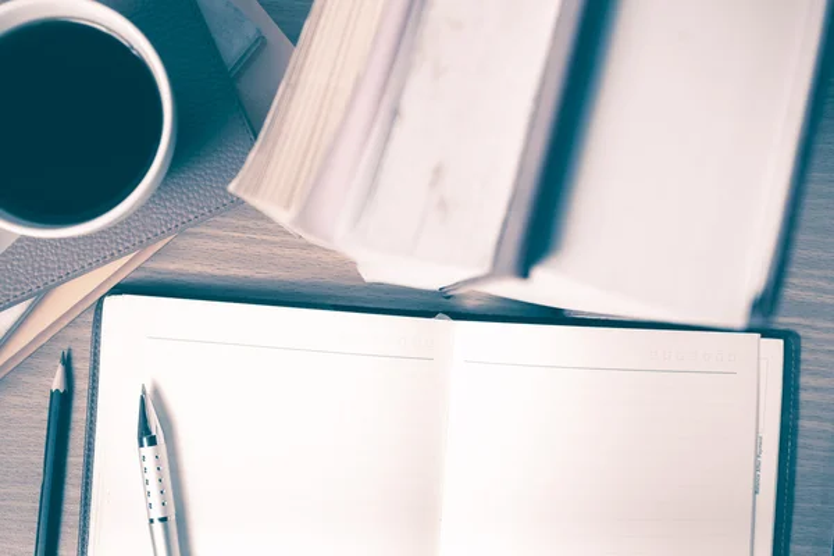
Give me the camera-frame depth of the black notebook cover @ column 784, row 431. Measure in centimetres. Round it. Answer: Approximately 41 centimetres
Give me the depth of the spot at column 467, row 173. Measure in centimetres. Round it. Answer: Approximately 27 centimetres
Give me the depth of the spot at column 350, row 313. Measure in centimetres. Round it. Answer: Approximately 40 centimetres
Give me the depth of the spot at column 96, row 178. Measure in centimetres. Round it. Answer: Approximately 35 centimetres
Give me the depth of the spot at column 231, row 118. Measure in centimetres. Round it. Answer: Approximately 38 centimetres
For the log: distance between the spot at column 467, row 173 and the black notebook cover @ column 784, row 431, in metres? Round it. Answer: Approximately 0.22 metres
